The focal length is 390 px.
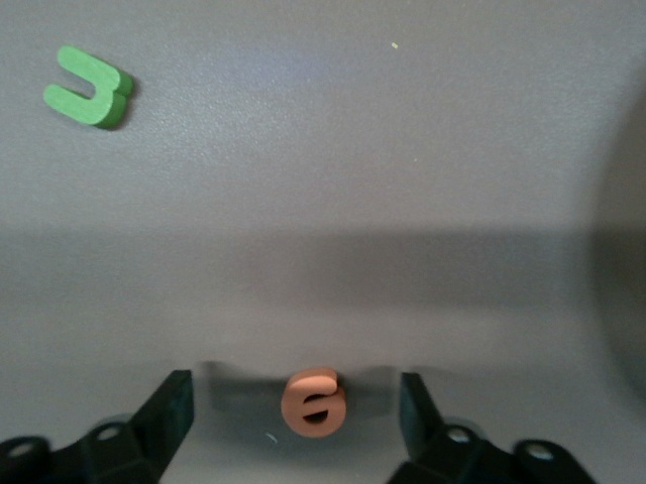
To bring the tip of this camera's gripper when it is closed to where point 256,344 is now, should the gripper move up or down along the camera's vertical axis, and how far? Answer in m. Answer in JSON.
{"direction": "up", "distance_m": 0.019}

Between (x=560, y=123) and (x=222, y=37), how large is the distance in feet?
0.413

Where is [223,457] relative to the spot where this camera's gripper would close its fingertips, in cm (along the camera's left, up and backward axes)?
(3.2, -3.1, -0.1)

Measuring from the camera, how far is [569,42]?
0.442ft

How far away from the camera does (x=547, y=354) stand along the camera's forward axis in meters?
0.150

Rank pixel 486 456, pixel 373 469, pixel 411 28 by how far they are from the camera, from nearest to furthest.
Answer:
pixel 486 456 → pixel 411 28 → pixel 373 469

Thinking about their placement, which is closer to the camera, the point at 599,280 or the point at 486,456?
the point at 486,456

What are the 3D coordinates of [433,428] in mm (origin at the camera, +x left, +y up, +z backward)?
(-32, -54, -114)

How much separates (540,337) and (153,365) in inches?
6.10

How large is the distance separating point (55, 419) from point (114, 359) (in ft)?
0.132

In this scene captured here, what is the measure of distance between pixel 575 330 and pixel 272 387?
12.1 cm

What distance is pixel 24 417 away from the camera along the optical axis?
16.7 cm

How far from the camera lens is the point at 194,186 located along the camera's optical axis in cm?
14.9

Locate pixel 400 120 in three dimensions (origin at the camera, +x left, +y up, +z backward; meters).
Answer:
(-0.027, 0.045, -0.142)

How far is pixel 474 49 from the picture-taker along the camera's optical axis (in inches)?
5.39

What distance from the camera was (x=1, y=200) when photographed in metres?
0.154

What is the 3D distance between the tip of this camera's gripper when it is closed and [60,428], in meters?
0.106

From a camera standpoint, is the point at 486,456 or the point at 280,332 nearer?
the point at 486,456

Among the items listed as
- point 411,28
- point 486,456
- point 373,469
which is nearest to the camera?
point 486,456

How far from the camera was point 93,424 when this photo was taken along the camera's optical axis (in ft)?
0.544

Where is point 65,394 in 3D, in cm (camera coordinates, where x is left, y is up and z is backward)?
(11.1, -6.4, -16.4)

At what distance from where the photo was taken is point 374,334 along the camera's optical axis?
0.503ft

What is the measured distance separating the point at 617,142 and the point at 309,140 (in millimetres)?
111

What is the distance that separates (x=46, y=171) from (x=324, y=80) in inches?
4.48

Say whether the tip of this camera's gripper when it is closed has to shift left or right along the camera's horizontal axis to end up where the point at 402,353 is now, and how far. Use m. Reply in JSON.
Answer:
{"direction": "right", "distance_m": 0.041}

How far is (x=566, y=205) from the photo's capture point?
0.466 ft

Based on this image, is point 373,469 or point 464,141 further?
point 373,469
